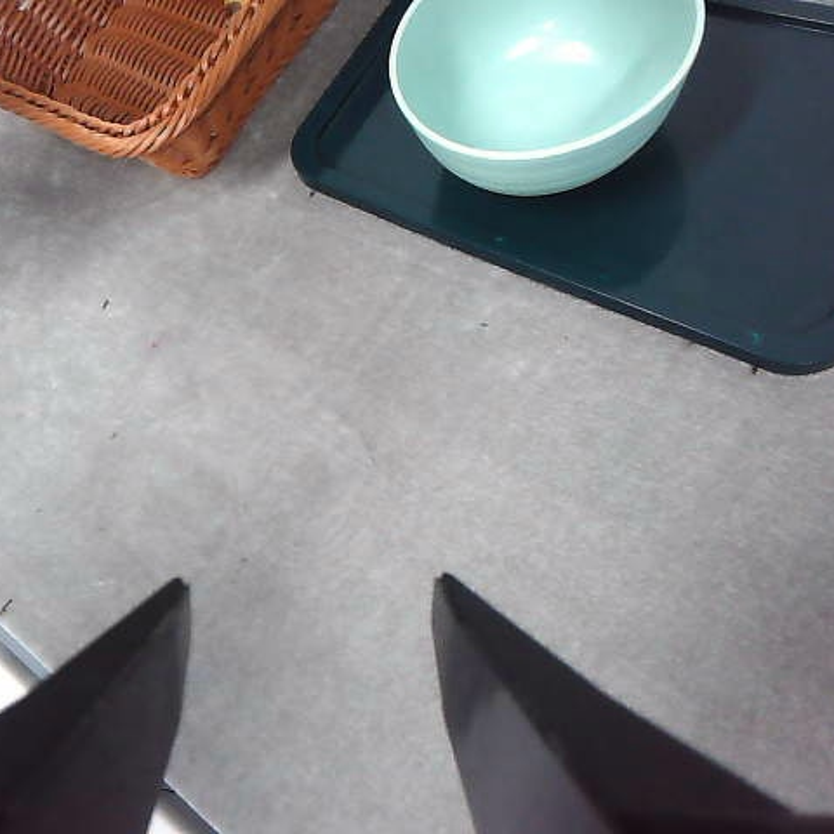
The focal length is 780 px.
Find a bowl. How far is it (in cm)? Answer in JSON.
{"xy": [546, 89], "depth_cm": 36.6}
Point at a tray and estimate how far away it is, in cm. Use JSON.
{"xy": [728, 244], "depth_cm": 31.2}
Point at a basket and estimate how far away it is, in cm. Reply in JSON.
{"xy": [129, 72], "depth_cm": 46.6}
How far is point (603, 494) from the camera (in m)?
0.294
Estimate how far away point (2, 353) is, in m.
0.422
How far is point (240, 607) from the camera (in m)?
0.322
